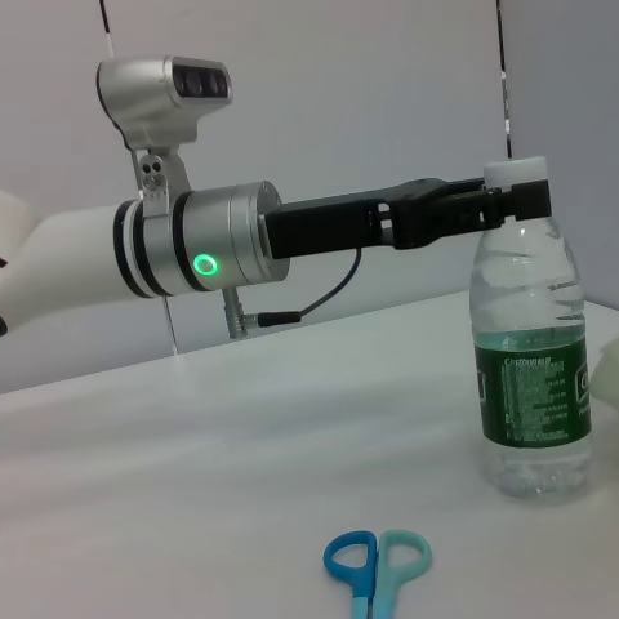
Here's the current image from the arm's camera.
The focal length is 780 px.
Judging by the image, how wide do you think the bottle is? A rough figure will do.
about 2 inches
I need the length of the bottle. A rough figure will do.
about 6 inches
How far back from the lens is the bottle? A rough figure will do.
about 16 inches
What's the depth to the scissors? A rough figure will do.
about 14 inches
